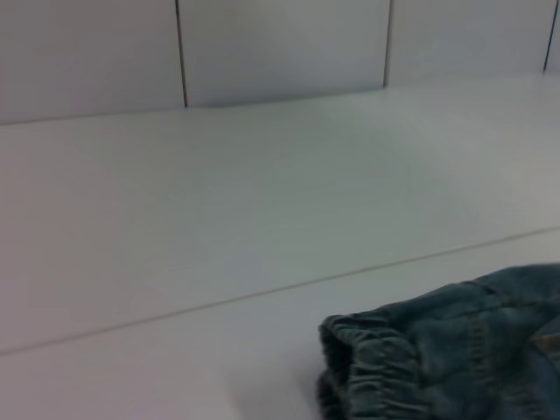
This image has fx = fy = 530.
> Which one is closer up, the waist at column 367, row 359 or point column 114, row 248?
the waist at column 367, row 359
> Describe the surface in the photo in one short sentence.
It is a plain white surface with a thin seam running across it.
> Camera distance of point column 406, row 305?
0.322 m
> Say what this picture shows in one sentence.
A blue denim garment with a gathered edge lies at the lower right of a white surface, with pale panels behind it.
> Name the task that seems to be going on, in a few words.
Handling or folding clothing
